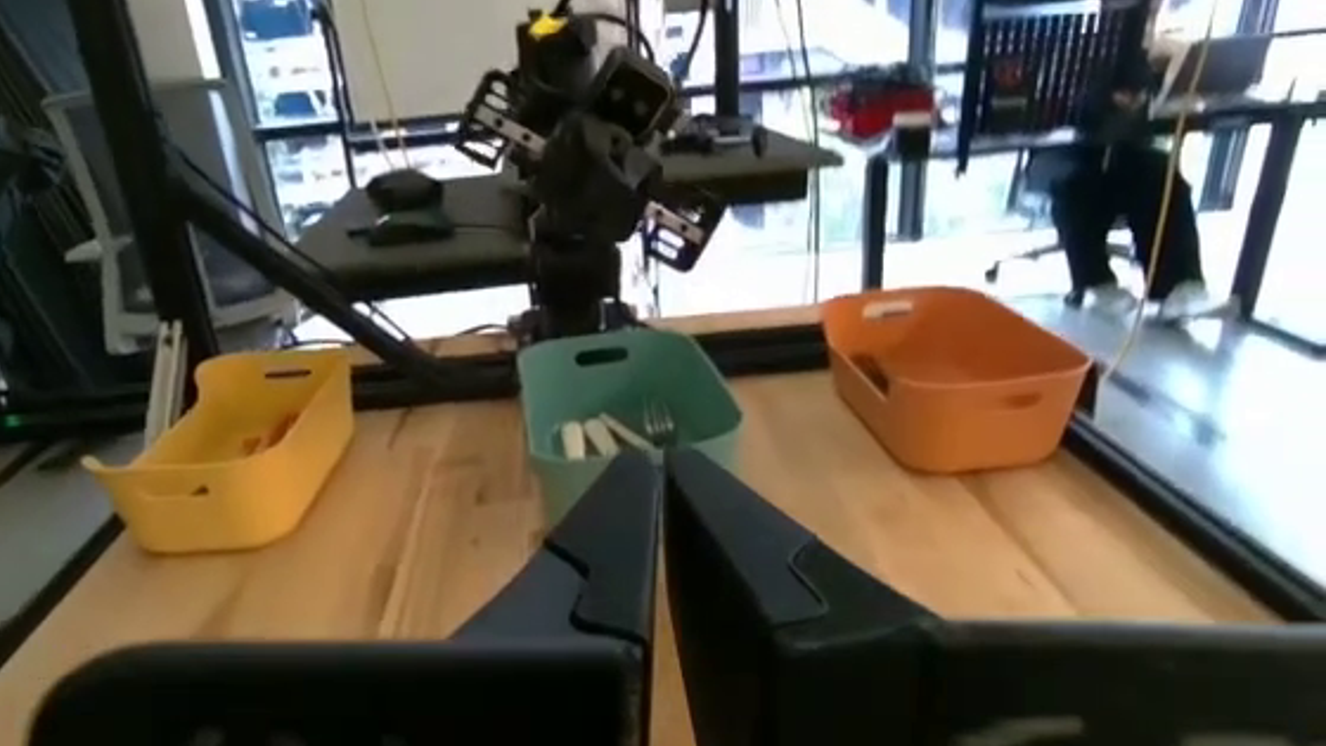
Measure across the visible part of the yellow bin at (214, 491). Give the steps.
Actual size ≈ 20.2 cm
Edges: (135, 537), (349, 363)
Apparent size = √((349 - 135)² + (537 - 363)²) = 276 px
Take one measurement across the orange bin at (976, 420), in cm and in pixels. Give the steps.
Actual size ≈ 18.8 cm
Edges: (836, 387), (1087, 369)
Apparent size = √((1087 - 836)² + (387 - 369)²) = 252 px
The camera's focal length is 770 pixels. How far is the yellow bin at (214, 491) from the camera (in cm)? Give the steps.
Depth = focal length · actual size / apparent size = 770 · 20.2 / 276 = 56.4 cm
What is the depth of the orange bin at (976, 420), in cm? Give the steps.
Depth = focal length · actual size / apparent size = 770 · 18.8 / 252 = 57.4 cm
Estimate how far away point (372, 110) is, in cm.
304.5
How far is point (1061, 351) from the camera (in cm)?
56.4
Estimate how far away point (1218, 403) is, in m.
2.23
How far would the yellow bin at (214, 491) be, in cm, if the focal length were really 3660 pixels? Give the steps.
Depth = focal length · actual size / apparent size = 3660 · 20.2 / 276 = 267.9 cm
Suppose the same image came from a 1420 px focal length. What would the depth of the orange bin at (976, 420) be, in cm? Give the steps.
Depth = focal length · actual size / apparent size = 1420 · 18.8 / 252 = 105.9 cm
